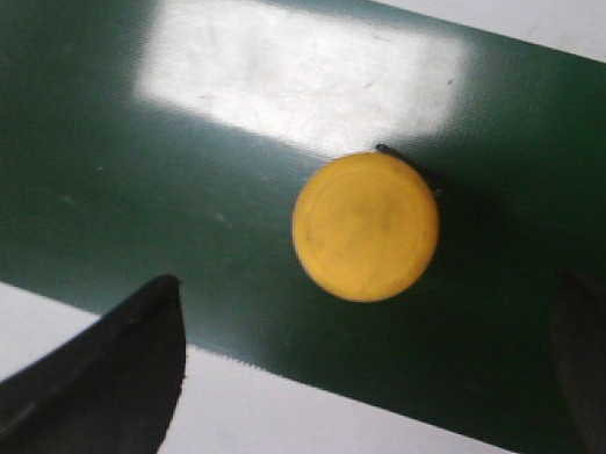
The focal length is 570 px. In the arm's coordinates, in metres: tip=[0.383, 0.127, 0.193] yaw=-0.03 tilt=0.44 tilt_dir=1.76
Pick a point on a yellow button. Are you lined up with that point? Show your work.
Yellow button: at (365, 224)
Going straight down, the gripper lands at: (393, 296)
Offset right in the image ≈ -0.007 m
Offset up in the image ≈ 0.018 m
Image right, in the arm's axes = (cos(yaw), sin(yaw)) = (cos(-0.03), sin(-0.03)) = (1.000, -0.030)
Image up, in the arm's axes = (-sin(yaw), cos(yaw)) = (0.030, 1.000)
Move = offset right * image right + offset up * image up = -0.007 * (1.000, -0.030) + 0.018 * (0.030, 1.000) = (-0.006, 0.018) m
New position = tip + move = (0.383, 0.127) + (-0.006, 0.018) = (0.377, 0.145) m
Distance to move = sqrt((-0.006)^2 + 0.018^2) = 0.019 m
Lined up (within 0.02 m)? 0.019 < 0.02, so yes
